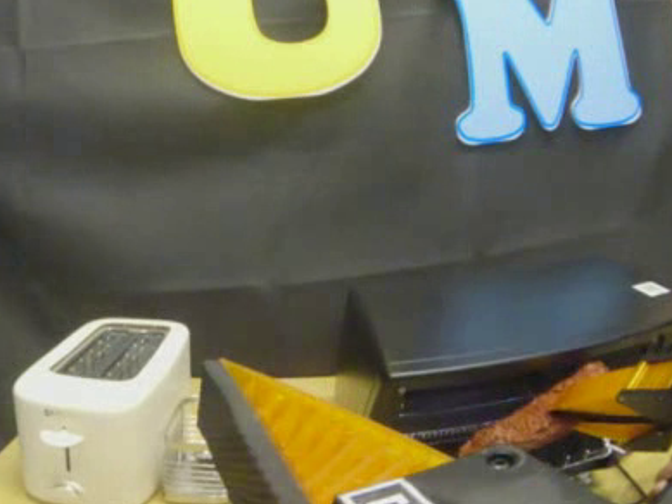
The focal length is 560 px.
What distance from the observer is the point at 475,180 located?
0.835 metres

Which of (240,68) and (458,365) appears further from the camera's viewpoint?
(240,68)

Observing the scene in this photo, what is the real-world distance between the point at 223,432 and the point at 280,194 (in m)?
0.678

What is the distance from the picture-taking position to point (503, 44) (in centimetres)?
80.6

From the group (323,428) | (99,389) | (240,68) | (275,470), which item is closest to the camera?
(275,470)

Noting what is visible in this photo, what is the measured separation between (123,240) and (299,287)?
27.5 centimetres

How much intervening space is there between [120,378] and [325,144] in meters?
0.470

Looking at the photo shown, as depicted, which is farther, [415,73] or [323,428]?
[415,73]

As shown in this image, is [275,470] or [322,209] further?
[322,209]

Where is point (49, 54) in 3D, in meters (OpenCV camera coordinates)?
(-0.416, -0.335, 0.689)

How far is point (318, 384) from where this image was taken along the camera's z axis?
0.856 m

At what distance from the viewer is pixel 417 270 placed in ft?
2.788

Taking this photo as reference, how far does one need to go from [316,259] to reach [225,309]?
157 millimetres

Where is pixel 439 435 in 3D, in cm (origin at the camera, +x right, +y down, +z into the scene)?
(11.6, 19.2, 49.2)

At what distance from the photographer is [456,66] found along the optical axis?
800mm

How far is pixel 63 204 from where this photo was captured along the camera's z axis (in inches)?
29.12

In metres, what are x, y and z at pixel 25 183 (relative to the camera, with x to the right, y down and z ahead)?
(-0.459, -0.108, 0.720)

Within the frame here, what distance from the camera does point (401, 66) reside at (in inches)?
30.97

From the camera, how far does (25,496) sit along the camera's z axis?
499mm

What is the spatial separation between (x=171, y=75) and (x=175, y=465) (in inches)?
23.16

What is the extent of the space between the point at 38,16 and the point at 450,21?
652mm

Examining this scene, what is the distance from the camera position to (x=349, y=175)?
2.642 ft

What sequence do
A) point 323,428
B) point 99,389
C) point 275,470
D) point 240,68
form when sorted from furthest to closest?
point 240,68 → point 99,389 → point 323,428 → point 275,470
